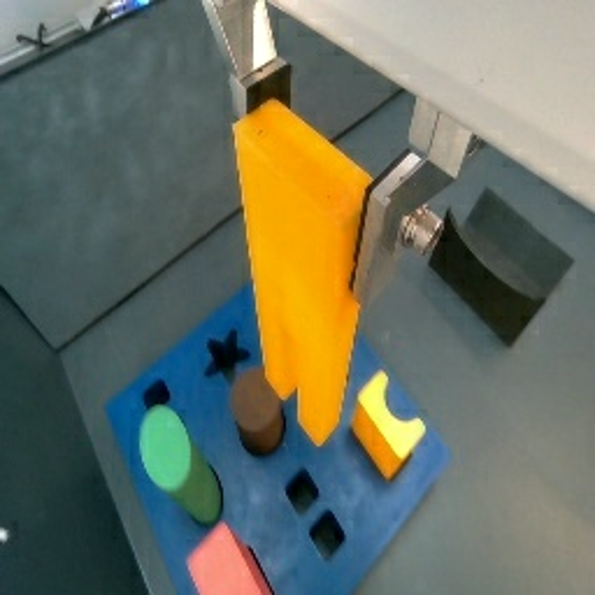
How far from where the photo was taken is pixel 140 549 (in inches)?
13.37

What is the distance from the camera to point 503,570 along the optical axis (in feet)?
1.062

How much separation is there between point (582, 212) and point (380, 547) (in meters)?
0.454

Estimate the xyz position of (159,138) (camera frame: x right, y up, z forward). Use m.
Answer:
(-0.163, 0.151, 0.450)

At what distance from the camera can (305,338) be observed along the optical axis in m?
0.172

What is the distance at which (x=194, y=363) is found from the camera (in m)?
0.363

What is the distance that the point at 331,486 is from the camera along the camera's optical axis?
1.020 feet

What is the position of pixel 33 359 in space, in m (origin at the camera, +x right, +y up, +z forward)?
(-0.269, -0.047, 0.378)

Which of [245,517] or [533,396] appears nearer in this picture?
[245,517]

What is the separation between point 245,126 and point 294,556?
0.255 metres

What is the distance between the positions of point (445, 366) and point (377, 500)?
0.524 feet

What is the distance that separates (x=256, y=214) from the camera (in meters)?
0.150

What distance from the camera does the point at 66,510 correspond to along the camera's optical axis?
0.301 m

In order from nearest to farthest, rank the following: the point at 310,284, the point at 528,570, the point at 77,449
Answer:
1. the point at 310,284
2. the point at 528,570
3. the point at 77,449

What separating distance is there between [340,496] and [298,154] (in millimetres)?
246

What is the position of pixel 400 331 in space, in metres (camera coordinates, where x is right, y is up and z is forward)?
(0.129, -0.028, 0.427)

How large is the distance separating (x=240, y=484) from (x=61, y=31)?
82.8 cm

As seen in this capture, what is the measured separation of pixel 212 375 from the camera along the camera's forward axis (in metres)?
0.357

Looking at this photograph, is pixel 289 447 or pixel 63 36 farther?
pixel 63 36

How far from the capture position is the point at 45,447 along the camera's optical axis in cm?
32.1

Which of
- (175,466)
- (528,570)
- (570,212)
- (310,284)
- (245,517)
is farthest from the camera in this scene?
(570,212)

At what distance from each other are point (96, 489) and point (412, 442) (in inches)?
11.55

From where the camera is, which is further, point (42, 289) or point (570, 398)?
point (42, 289)
